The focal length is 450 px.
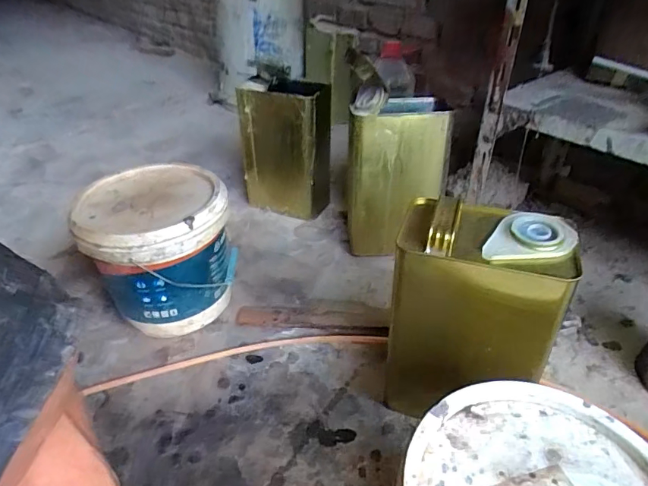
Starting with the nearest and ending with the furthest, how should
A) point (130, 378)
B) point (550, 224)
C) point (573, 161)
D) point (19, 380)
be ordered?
1. point (19, 380)
2. point (550, 224)
3. point (130, 378)
4. point (573, 161)

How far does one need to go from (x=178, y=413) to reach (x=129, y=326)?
187 millimetres

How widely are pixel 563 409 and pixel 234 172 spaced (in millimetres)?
931

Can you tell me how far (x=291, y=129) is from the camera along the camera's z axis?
33.24 inches

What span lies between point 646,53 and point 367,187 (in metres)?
0.48

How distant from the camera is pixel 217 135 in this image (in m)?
1.29

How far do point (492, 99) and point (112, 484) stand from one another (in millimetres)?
681

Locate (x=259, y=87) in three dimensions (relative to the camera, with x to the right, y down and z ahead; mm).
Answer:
(-116, -280, 811)

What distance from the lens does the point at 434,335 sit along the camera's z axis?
0.49 meters

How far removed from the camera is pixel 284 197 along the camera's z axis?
1012 millimetres

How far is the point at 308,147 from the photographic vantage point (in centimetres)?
87.5

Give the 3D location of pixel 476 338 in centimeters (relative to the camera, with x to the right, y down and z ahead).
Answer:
(15.8, 9.9, 46.7)

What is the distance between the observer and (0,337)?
167 mm

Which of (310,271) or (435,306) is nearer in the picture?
(435,306)

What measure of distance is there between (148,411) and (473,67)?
948mm

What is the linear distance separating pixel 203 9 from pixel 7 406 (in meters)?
2.20

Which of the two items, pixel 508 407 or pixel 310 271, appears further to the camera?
pixel 310 271

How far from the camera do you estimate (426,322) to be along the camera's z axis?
19.14 inches

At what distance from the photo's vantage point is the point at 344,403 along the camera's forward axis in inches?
23.13

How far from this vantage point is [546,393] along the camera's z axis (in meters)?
0.38

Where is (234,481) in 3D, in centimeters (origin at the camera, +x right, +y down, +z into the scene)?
(-10.2, 27.1, 51.2)

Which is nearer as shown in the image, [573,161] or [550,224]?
[550,224]

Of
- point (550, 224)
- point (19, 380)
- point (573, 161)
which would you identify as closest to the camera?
point (19, 380)
